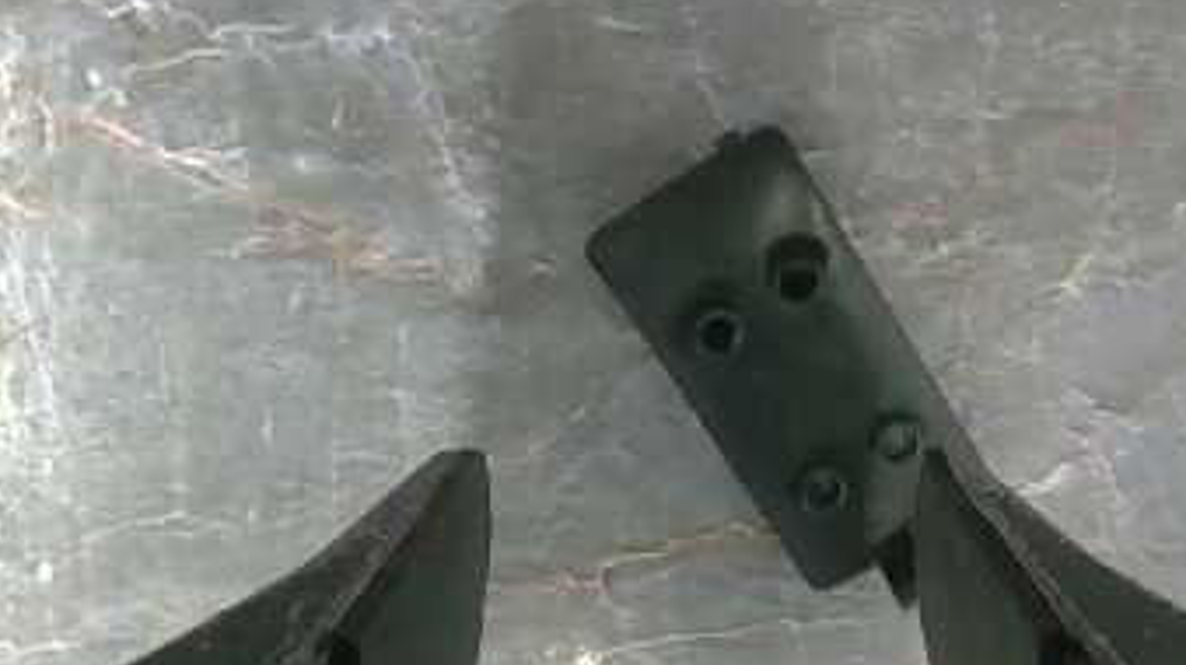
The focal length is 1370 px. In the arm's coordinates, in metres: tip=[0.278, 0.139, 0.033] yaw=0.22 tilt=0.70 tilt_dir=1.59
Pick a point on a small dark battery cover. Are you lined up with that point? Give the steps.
Small dark battery cover: at (736, 271)
Spot straight below the gripper: (668, 427)
Gap right in the picture ≈ 0.006 m
Gap up in the picture ≈ 0.022 m
Picture right, in the arm's axes = (cos(yaw), sin(yaw)) = (cos(0.22), sin(0.22)) = (0.976, 0.218)
Picture up, in the arm's axes = (-sin(yaw), cos(yaw)) = (-0.218, 0.976)
Move = gap right × picture right + gap up × picture up = 0.006 × (0.976, 0.218) + 0.022 × (-0.218, 0.976) = (0.001, 0.023) m
Goal = tip + move = (0.278, 0.139) + (0.001, 0.023) = (0.279, 0.162) m
Length of the move = √(0.001² + 0.023²) = 0.023 m
Lined up (within 0.02 m)? 0.023 ≥ 0.02, so no
